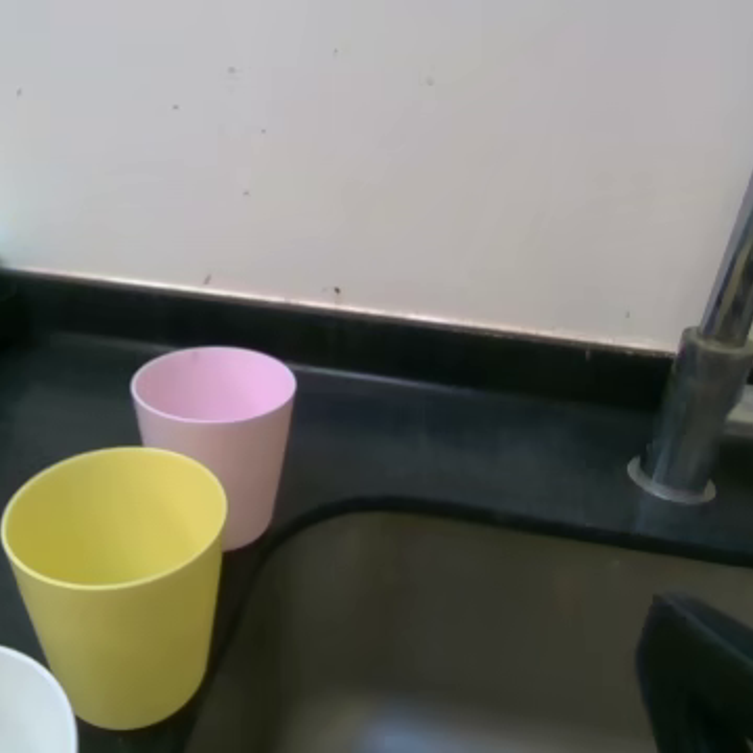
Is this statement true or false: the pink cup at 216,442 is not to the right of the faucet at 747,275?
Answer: True
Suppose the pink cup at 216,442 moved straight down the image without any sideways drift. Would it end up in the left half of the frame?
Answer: Yes
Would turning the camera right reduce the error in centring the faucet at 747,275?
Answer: Yes
